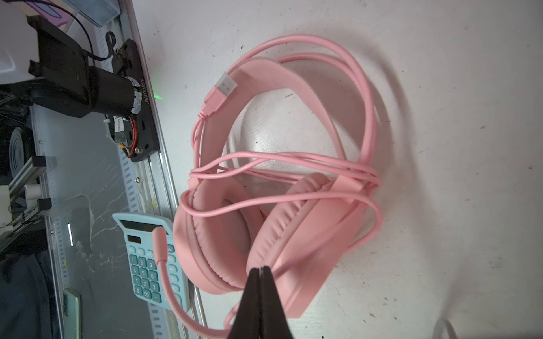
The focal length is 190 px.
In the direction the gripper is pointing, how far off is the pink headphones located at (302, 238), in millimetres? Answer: 18
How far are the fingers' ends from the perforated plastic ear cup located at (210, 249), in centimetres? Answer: 5.9
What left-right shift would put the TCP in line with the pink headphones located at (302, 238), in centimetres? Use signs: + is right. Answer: 2.5
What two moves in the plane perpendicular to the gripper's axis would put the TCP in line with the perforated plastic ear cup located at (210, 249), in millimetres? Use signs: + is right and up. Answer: (-36, -25)
